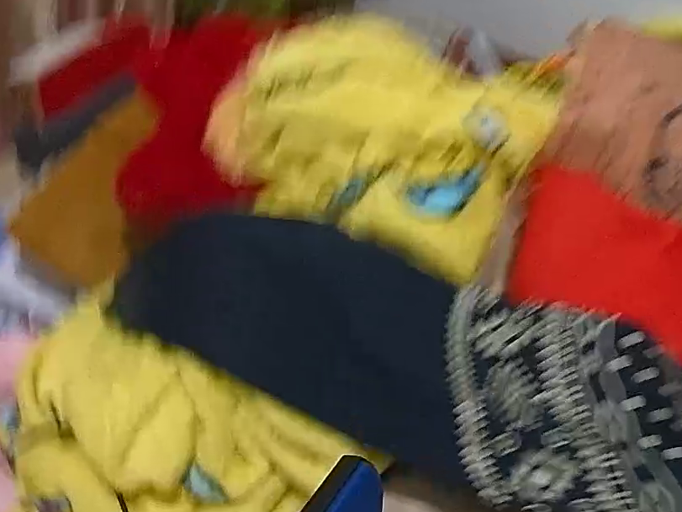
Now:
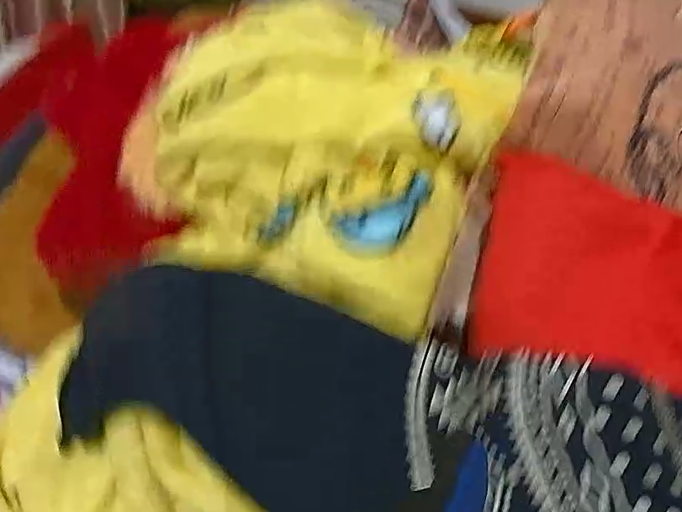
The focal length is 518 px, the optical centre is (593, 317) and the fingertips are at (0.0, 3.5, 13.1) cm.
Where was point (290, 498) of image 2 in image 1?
[343, 401]
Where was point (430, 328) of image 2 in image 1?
[475, 282]
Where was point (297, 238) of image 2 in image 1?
[368, 202]
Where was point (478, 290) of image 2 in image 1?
[514, 270]
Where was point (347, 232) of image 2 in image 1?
[413, 199]
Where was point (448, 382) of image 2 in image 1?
[489, 317]
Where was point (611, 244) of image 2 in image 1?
[629, 245]
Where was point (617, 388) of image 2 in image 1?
[636, 341]
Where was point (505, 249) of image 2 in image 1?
[539, 241]
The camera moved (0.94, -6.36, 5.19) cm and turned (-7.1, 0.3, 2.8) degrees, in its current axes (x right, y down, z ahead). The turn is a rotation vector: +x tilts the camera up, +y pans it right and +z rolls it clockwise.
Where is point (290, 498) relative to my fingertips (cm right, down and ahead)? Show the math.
Match in image 1: (343, 401)
Lens distortion: too large to triangulate
Depth by eye ≈ 19.7 cm
Right of the camera ≈ -13.9 cm
Down from the camera ≈ 8.3 cm
From the fingertips = (right, down, depth) - fingertips = (-13.9, 8.3, 19.7) - (0.0, 3.5, 13.1) = (-13.9, 4.8, 6.6) cm
Is that point where the fingertips would close? no
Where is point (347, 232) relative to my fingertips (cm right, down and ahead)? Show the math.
Match in image 1: (413, 199)
Lens distortion: large, but it has little effect on this depth
Corrected for the turn = (413, 199) rotated by (7.1, -0.3, -2.8) degrees = (396, 138)
Shift in y = 138 - 232 = -94 px
Pixels from centre = 138 - 317 = -179 px
Depth = (focal length × move down - pixels from centre × move ahead) / shift = (518 × (-6.36) - (-179) × 5.19) / (-94) = (-3294.48 - (-929.01)) / (-94) = -2365.47 / (-94) = 25.2 cm
Right of the camera ≈ -13.2 cm
Down from the camera ≈ -4.5 cm
From the fingertips = (right, down, depth) - fingertips = (-13.2, -4.5, 25.2) - (0.0, 3.5, 13.1) = (-13.2, -8.0, 12.1) cm
Is that point where the fingertips would close? no
